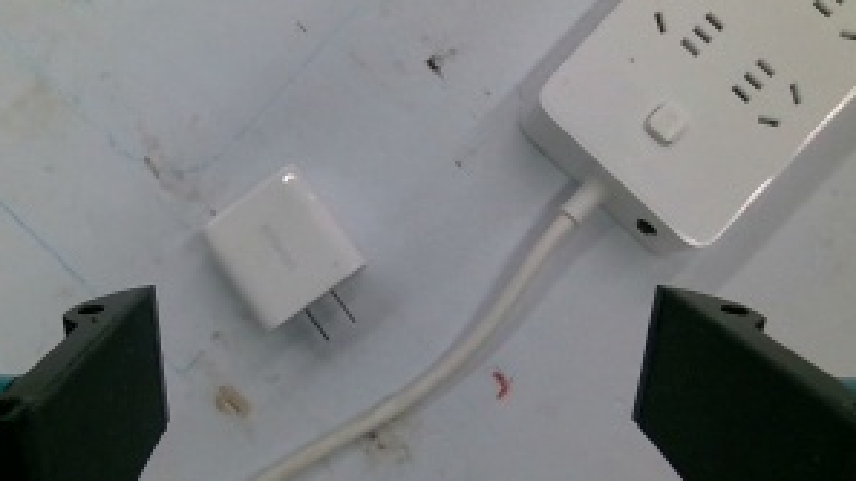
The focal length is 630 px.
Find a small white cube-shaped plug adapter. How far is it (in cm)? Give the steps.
Pixel: (286, 246)
Edge pixels: (245, 197), (317, 298)
Apparent size = √((317 - 245)² + (298 - 197)²) = 124 px
Actual size ≈ 4.8 cm
Depth = focal length × actual size / apparent size = 630 × 4.8 / 124 = 24.4 cm
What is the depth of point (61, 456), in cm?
7.4
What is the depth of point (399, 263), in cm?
26.0
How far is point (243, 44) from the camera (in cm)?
26.7
